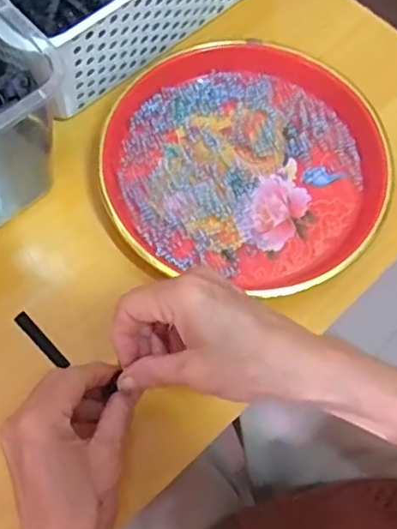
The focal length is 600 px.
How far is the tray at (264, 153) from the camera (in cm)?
47.6
